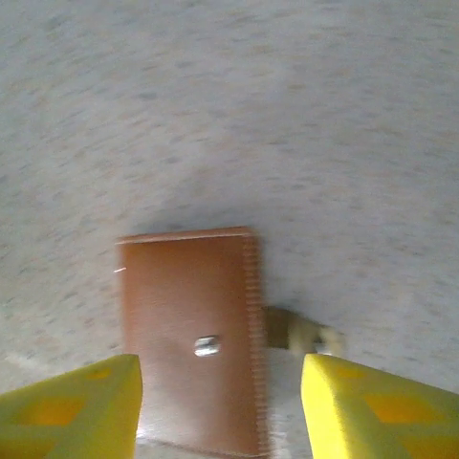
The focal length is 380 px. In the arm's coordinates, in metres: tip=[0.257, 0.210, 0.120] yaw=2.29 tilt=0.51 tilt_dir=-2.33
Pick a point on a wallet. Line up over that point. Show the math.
Wallet: at (193, 325)
Spot straight below the gripper: (229, 321)
Error right in the picture ≈ -0.017 m
Error up in the picture ≈ -0.003 m
Picture right, in the arm's axes = (cos(yaw), sin(yaw)) = (cos(2.29), sin(2.29)) = (-0.659, 0.752)
Picture up, in the arm's axes = (-sin(yaw), cos(yaw)) = (-0.752, -0.659)
Move = error right * picture right + error up * picture up = -0.017 * (-0.659, 0.752) + (-0.003) * (-0.752, -0.659) = (0.013, -0.011) m
New position = tip + move = (0.257, 0.210) + (0.013, -0.011) = (0.270, 0.199) m
Distance to move = sqrt(0.013^2 + (-0.011)^2) = 0.017 m
Already lined up (within 0.02 m)? 0.017 < 0.02, so yes
